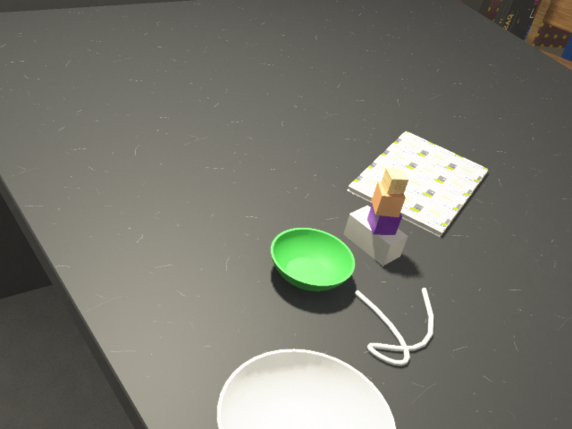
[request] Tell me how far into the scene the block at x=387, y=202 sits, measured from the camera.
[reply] 97.1 centimetres.
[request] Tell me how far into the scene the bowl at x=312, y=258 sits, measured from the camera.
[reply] 99.0 centimetres.
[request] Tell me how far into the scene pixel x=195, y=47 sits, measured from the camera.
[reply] 142.0 centimetres.
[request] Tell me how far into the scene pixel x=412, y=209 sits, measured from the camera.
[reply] 111.8 centimetres.
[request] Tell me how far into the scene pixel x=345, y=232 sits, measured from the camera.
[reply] 104.8 centimetres.
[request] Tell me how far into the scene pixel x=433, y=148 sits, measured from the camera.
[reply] 127.7 centimetres.
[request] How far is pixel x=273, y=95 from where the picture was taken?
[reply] 133.4 centimetres.
